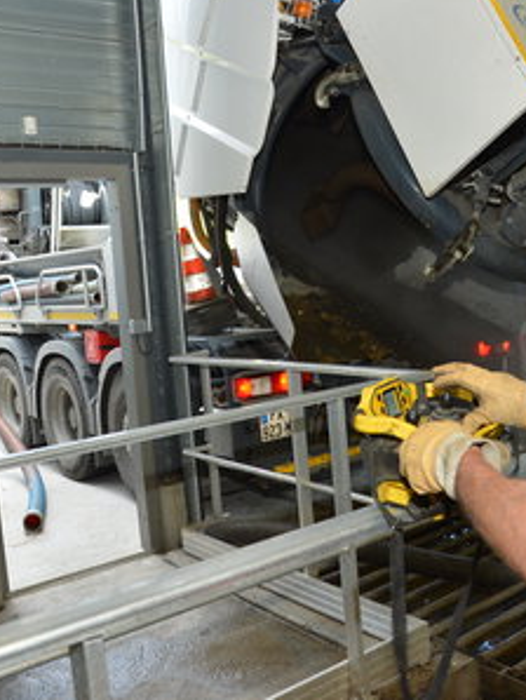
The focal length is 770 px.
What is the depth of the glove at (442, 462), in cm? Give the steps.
Edge pixels: (398, 459), (511, 459)
Actual size ≈ 16.2 cm
Size in the image = 511 - 398 = 113 px
Depth = focal length * actual size / size in the image = 770 * 16.2 / 113 = 110.4 cm
